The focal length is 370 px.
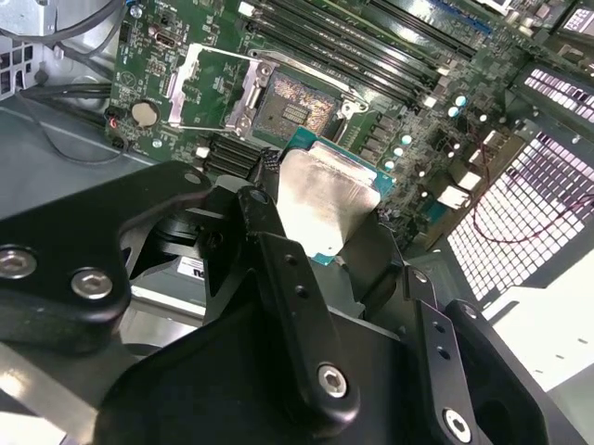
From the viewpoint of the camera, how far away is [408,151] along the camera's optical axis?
31.8 cm

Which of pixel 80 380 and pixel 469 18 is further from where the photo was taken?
pixel 469 18

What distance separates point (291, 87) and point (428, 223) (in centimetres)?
18.1

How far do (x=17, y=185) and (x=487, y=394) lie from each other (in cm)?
28.7

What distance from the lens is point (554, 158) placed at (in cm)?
24.7

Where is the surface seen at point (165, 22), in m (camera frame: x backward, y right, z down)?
(-0.258, -0.092, -0.141)

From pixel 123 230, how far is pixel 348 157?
0.093 metres

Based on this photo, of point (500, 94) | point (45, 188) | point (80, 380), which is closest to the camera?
point (80, 380)

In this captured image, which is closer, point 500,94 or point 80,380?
point 80,380

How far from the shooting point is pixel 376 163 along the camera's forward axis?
0.325m

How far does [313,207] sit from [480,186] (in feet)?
0.717

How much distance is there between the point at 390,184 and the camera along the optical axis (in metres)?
0.152

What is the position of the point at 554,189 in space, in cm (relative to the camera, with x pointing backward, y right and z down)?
(-23.8, 16.9, -2.0)

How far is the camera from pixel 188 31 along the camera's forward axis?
0.268 metres

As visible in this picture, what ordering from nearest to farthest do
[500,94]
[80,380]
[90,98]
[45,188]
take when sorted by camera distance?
[80,380] → [45,188] → [500,94] → [90,98]

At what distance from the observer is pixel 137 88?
0.960ft

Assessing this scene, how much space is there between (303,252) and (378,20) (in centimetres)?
23.2

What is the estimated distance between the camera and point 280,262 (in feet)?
0.272

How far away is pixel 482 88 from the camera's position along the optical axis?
28.5 cm

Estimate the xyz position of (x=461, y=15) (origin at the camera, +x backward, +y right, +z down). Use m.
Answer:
(-0.253, 0.115, -0.143)

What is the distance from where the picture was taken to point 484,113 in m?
0.295

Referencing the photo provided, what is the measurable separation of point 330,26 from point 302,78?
42 millimetres

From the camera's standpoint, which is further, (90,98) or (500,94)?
(90,98)
